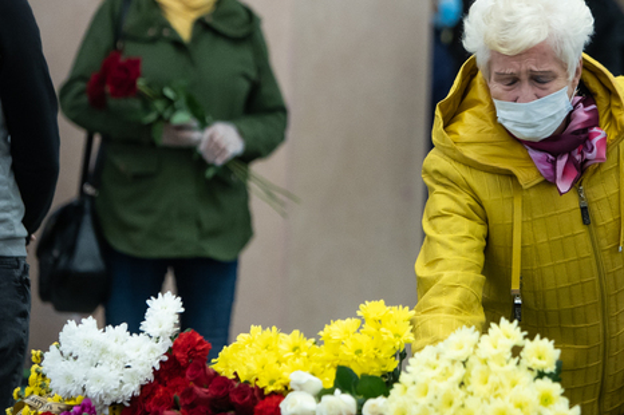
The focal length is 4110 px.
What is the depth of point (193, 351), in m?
6.577
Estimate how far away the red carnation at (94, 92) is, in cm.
793.8
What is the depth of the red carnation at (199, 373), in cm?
652.8
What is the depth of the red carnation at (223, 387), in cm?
646.8
